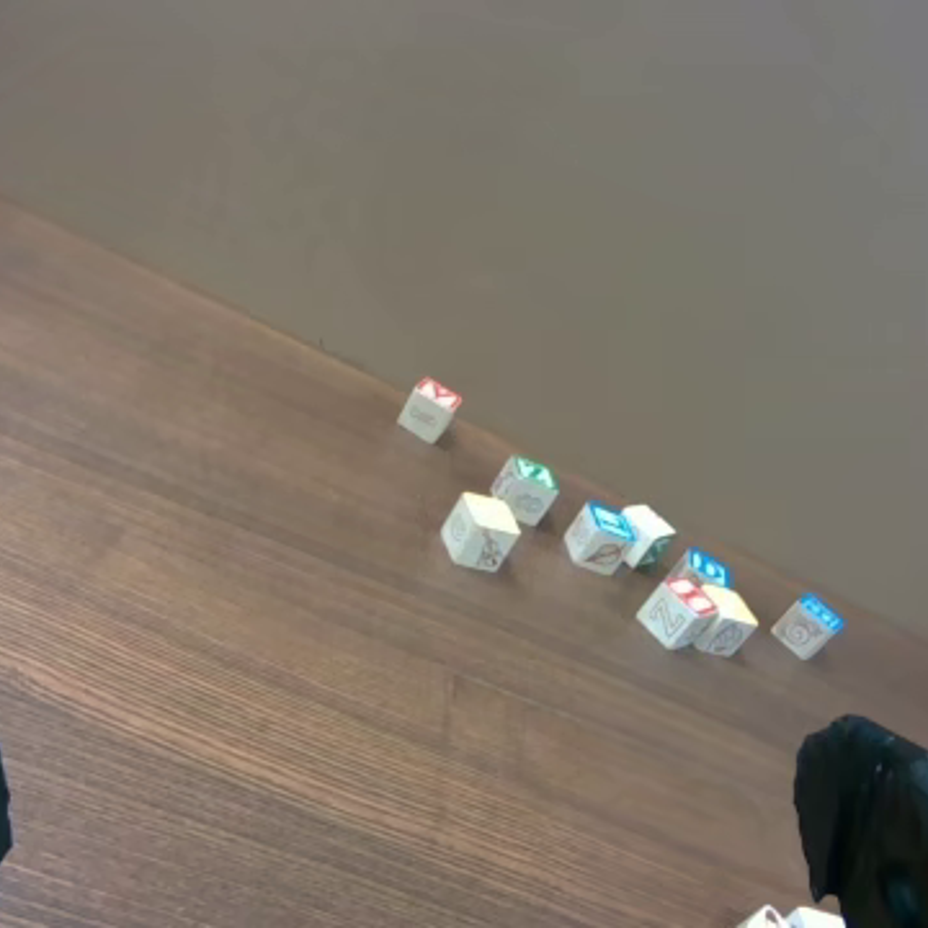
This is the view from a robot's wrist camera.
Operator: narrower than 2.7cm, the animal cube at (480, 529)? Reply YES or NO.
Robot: NO
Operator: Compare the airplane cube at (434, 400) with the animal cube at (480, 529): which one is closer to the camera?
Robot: animal cube
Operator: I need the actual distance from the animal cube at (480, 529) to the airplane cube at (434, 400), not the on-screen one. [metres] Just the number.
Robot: 0.135
